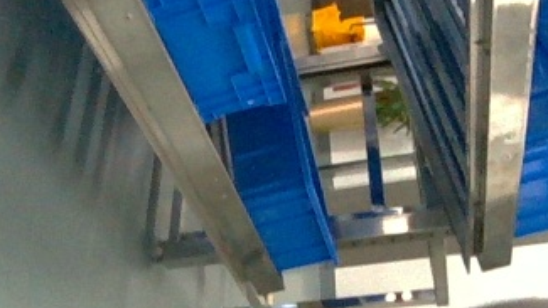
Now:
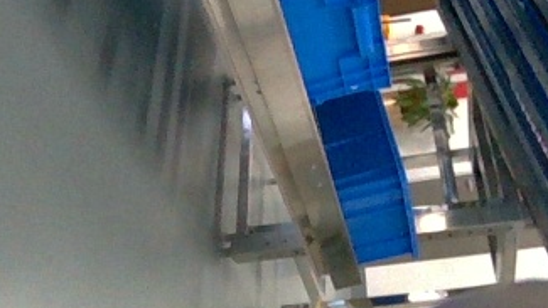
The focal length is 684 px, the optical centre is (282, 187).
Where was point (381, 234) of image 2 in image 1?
[296, 242]
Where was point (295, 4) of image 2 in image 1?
[179, 24]
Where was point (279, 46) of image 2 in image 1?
[159, 65]
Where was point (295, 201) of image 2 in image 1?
[203, 211]
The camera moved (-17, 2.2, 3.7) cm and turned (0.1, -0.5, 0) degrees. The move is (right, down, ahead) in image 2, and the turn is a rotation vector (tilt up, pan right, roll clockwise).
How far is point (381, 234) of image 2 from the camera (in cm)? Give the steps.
Match in image 1: (296, 242)
Lens distortion: small
Without the rotation = (296, 242) rotated by (-0.1, 0.5, 0) degrees = (302, 243)
Parallax in x = 302 − 381 = -79 px
Pixels from centre = 302 − 282 = 20 px
Depth = (focal length × move right − pixels from centre × move ahead) / parallax = (684 × (-17) − 20 × 3.7) / (-79) = (-11628 − 74) / (-79) = -11702 / (-79) = 148.1 cm
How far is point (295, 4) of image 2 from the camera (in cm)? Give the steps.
Match in image 1: (179, 24)
Lens distortion: small
Without the rotation = (179, 24) rotated by (-0.1, 0.5, 0) degrees = (185, 25)
Parallax in x = 185 − 295 = -110 px
Pixels from centre = 185 − 282 = -97 px
Depth = (focal length × move right − pixels from centre × move ahead) / parallax = (684 × (-17) − (-97) × 3.7) / (-110) = (-11628 − (-358.9)) / (-110) = -11269.1 / (-110) = 102.4 cm
